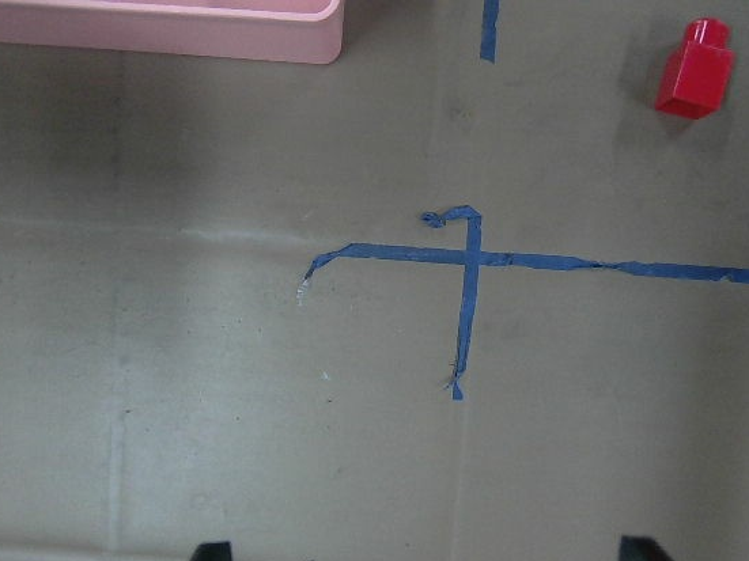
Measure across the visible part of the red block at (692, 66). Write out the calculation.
Real size ~ 3.8 cm
Edge pixels: (669, 59), (729, 77)
Size in the image = sqrt((729 - 669)**2 + (77 - 59)**2) = 63 px
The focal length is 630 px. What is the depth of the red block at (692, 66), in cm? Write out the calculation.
Distance = focal length * real size / size in the image = 630 * 3.8 / 63 = 38.0 cm
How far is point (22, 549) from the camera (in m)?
0.47
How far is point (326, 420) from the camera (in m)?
0.45
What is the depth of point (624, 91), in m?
0.43
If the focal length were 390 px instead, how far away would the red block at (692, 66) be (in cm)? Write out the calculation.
Distance = focal length * real size / size in the image = 390 * 3.8 / 63 = 23.5 cm
